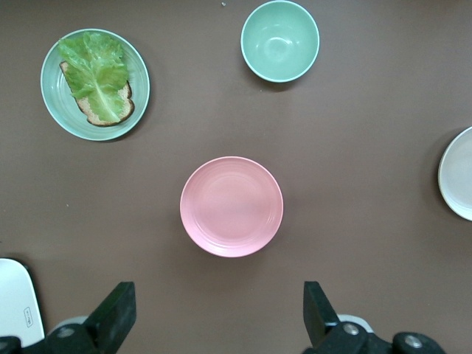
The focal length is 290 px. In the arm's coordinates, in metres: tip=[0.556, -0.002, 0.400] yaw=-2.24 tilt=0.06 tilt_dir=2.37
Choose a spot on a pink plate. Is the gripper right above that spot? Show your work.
Pink plate: pixel (231, 203)
Spot straight below the gripper: (234, 181)
Offset right in the picture ≈ -0.006 m
Offset up in the picture ≈ -0.042 m
Picture right, in the arm's axes = (cos(yaw), sin(yaw)) = (cos(-2.24), sin(-2.24)) = (-0.620, -0.784)
Picture up, in the arm's axes = (-sin(yaw), cos(yaw)) = (0.784, -0.620)
Move = offset right × picture right + offset up × picture up = -0.006 × (-0.620, -0.784) + (-0.042) × (0.784, -0.620) = (-0.029, 0.031) m
Goal = tip + move = (0.556, -0.002) + (-0.029, 0.031) = (0.527, 0.029) m
Distance to move = √((-0.029)² + 0.031²) = 0.042 m
Lined up (within 0.02 m)? 0.042 ≥ 0.02, so no
